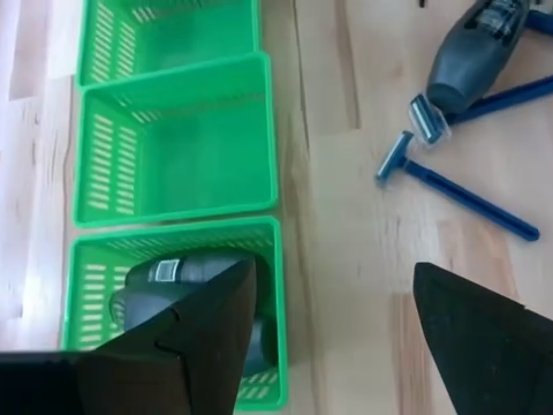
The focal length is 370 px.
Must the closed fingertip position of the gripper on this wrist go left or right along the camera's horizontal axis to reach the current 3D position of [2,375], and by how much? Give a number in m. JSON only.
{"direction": "left", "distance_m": 0.044}

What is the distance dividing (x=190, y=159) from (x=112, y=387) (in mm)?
293

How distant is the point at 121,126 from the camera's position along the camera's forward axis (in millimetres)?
324

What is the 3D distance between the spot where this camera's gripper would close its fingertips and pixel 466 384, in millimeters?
43

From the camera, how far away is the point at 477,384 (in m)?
0.072

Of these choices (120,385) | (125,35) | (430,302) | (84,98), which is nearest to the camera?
(120,385)

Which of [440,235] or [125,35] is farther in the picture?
[125,35]

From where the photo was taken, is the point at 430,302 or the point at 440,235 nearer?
the point at 430,302

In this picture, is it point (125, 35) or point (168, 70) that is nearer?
point (168, 70)

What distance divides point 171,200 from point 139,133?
0.232 feet

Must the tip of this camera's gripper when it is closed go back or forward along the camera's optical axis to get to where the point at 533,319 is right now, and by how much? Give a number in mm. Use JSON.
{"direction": "back", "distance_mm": 42}

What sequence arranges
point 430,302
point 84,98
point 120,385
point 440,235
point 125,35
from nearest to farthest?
point 120,385 < point 430,302 < point 440,235 < point 84,98 < point 125,35

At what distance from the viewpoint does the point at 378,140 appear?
0.285 meters

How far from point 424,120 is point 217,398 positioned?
24.3cm

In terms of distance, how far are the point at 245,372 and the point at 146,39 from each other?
0.314 meters

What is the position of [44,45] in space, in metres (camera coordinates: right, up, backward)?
(-0.243, 0.170, -0.406)

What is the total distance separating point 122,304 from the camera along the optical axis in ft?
0.881

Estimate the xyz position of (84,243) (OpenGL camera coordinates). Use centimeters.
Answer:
(-13.5, -2.6, -27.1)

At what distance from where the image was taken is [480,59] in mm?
236

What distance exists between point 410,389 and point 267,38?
303 millimetres

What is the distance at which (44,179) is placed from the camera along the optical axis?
1.195 feet

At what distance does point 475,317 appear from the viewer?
0.072 metres

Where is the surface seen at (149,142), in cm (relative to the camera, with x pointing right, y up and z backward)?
(-11.2, 5.8, -33.8)

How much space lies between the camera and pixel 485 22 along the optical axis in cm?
24.2

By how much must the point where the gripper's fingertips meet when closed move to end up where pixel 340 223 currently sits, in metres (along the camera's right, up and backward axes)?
(0.031, 0.008, -0.170)

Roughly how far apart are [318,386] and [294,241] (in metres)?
0.104

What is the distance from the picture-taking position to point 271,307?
0.802 feet
